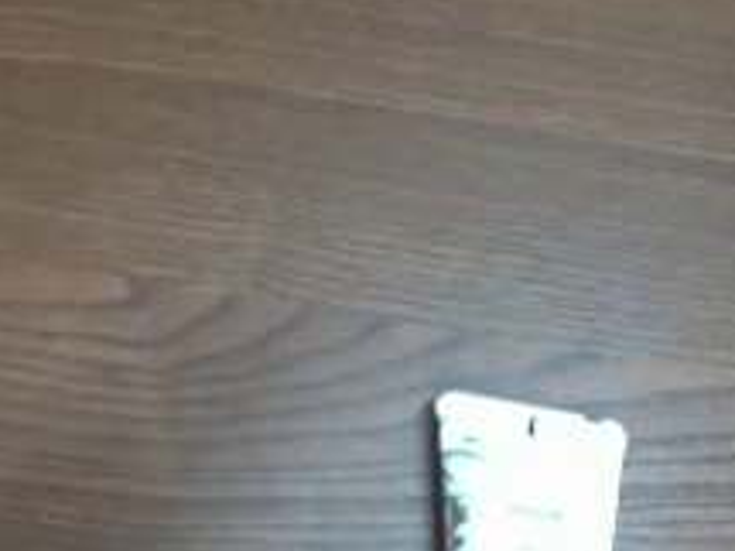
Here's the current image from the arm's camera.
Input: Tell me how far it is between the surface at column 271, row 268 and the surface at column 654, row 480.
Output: 17.2 centimetres
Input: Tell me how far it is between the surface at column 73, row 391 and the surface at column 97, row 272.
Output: 4.8 centimetres
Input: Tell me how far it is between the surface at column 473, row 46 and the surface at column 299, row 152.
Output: 9.1 centimetres
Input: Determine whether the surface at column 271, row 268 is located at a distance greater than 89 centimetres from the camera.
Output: no
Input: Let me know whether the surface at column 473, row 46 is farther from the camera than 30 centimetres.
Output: yes
